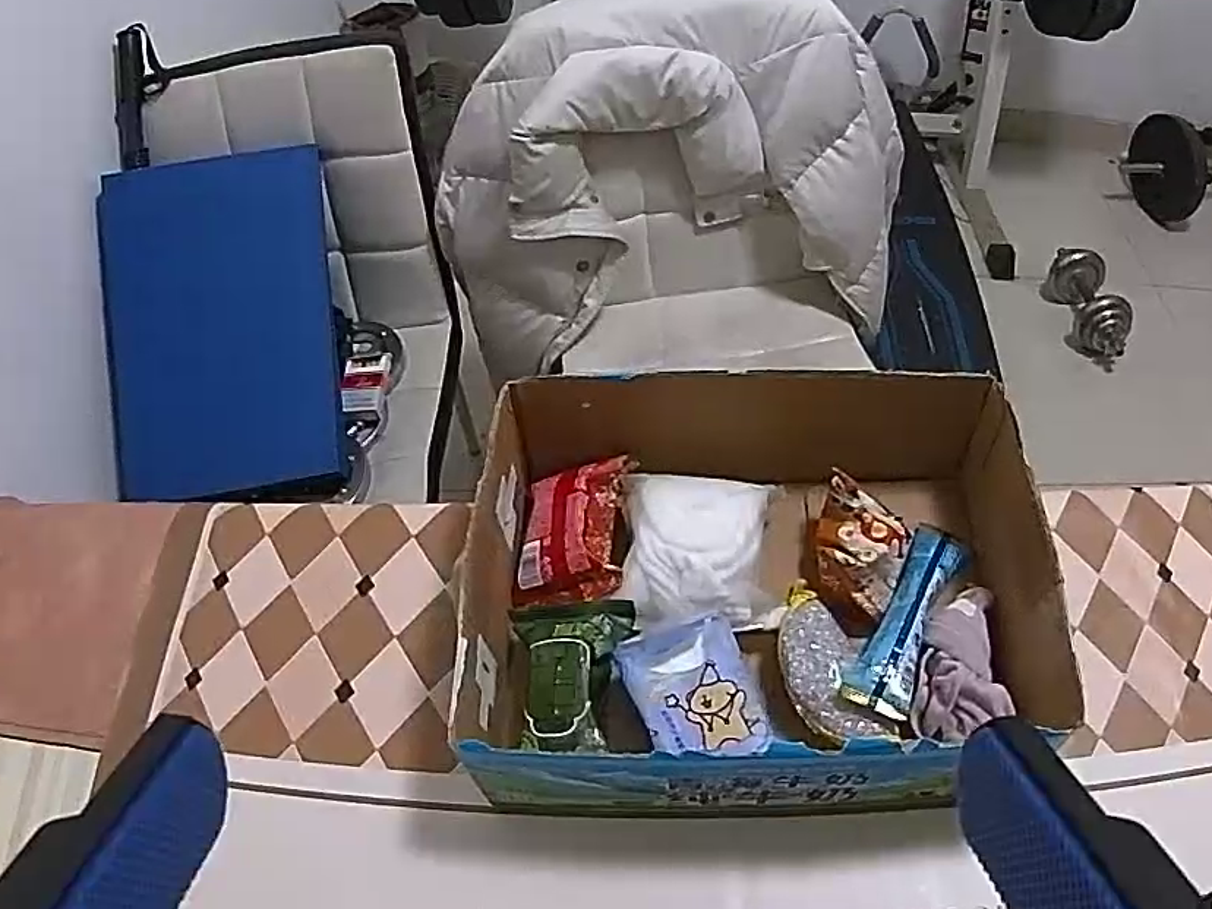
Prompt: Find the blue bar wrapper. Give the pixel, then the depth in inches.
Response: (909,628), 20.2 inches

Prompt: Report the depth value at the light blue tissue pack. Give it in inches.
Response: 19.7 inches

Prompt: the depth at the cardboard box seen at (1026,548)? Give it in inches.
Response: 19.6 inches

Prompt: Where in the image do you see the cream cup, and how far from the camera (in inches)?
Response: no cream cup visible

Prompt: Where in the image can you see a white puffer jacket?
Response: (827,117)

